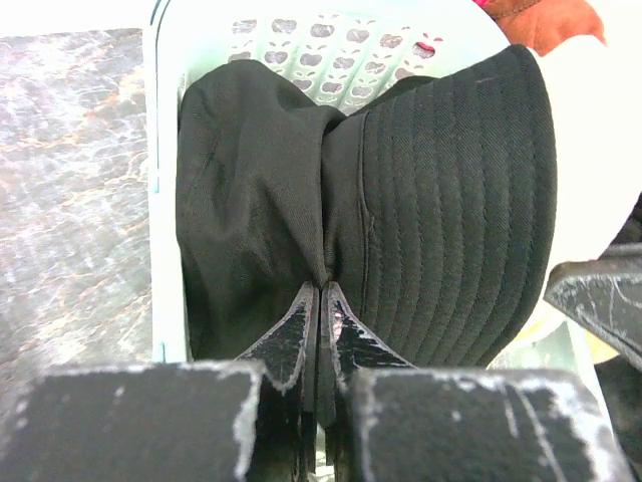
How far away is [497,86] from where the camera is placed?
130 millimetres

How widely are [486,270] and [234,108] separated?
4.71 inches

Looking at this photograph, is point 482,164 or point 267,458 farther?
point 482,164

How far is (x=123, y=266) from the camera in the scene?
11.32 inches

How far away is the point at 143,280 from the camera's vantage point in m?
0.290

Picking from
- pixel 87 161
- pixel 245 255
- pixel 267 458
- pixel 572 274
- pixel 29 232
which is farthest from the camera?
pixel 87 161

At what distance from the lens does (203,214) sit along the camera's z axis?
14.7 cm

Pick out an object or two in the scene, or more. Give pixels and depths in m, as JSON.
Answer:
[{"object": "black hat", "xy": [441, 201], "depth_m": 0.134}, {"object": "teal basket", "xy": [331, 41], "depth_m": 0.232}]

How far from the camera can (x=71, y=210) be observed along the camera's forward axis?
285 millimetres

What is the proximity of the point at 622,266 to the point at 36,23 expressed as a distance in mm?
403

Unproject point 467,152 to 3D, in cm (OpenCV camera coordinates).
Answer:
(4.7, -2.9, 12.9)

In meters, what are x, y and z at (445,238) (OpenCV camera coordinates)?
(0.042, -0.001, 0.137)

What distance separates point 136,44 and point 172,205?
0.847 feet

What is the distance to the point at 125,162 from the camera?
0.305 metres

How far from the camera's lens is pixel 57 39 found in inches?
12.18

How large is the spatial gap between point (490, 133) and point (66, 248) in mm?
287

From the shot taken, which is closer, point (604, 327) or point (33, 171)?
point (604, 327)

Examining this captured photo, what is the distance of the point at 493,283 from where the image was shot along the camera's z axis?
5.43 inches
